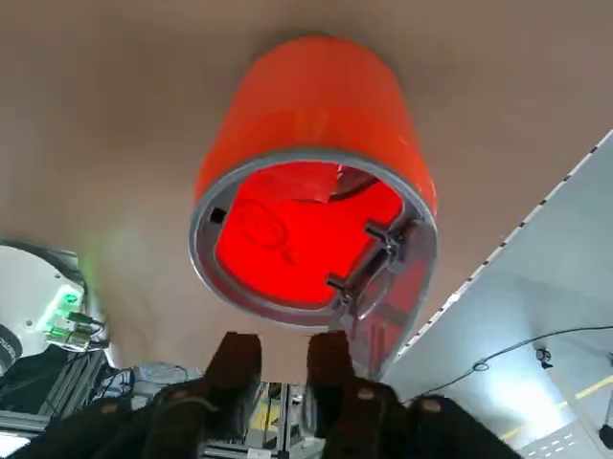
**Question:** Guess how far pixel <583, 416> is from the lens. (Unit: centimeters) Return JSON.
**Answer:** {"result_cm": 212.2}

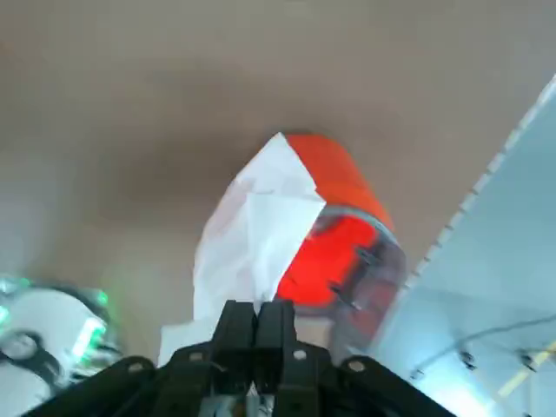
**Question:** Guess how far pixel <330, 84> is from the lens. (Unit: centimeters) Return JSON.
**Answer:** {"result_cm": 46.5}

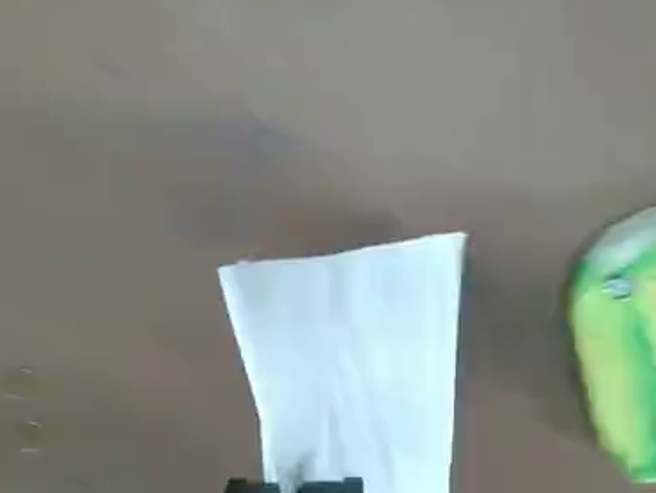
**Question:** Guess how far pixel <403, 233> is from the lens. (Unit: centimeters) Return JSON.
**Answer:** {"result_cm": 39.0}

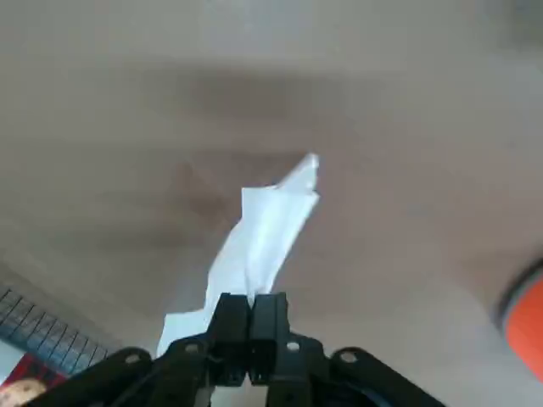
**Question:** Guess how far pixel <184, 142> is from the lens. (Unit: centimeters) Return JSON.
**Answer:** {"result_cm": 27.0}

